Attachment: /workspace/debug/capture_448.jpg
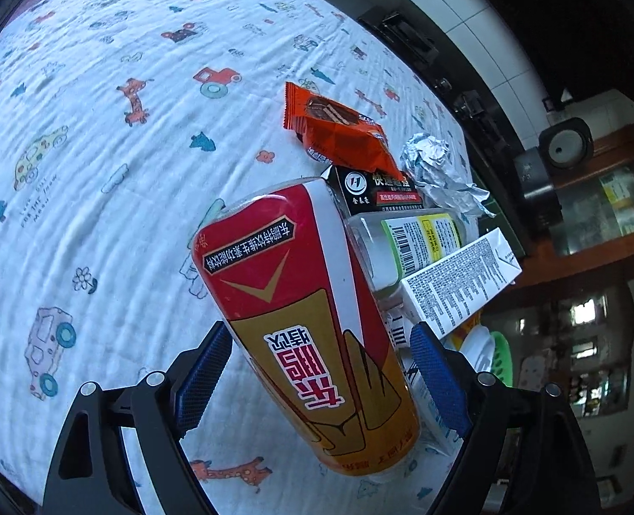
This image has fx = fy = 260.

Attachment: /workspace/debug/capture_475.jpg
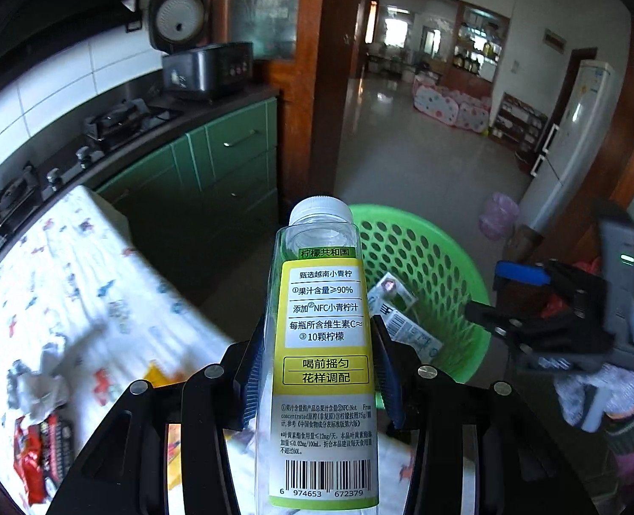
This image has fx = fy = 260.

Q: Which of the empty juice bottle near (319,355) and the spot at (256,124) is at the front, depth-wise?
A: empty juice bottle near (319,355)
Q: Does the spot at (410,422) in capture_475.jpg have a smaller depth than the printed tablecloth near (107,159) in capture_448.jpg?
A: yes
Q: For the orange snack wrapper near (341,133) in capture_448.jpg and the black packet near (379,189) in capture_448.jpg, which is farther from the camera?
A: black packet
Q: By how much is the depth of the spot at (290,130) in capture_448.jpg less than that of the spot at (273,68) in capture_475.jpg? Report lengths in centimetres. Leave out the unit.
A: 60.9
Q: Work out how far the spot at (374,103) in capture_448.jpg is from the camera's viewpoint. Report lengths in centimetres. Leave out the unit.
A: 28.5
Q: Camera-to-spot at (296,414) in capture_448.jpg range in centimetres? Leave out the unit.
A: 9.6
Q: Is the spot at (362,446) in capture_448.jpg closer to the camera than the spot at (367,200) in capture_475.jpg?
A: yes
